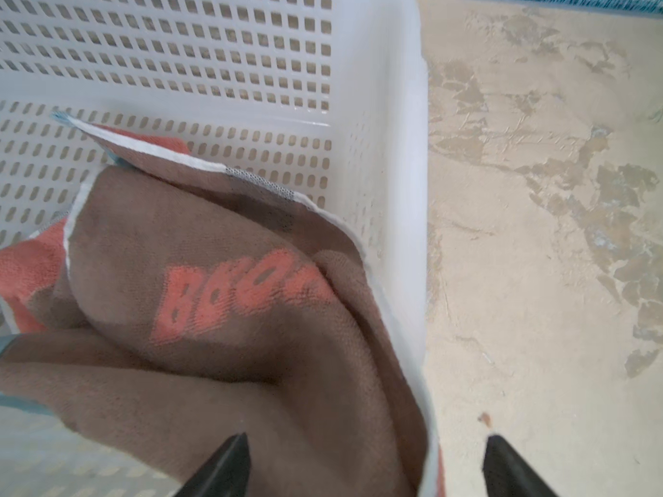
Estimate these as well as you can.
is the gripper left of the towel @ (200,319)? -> no
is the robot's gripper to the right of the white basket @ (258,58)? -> yes
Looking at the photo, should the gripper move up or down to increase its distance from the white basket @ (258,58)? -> down
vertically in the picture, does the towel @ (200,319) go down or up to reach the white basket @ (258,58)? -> up
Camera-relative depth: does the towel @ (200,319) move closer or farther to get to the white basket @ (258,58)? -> farther
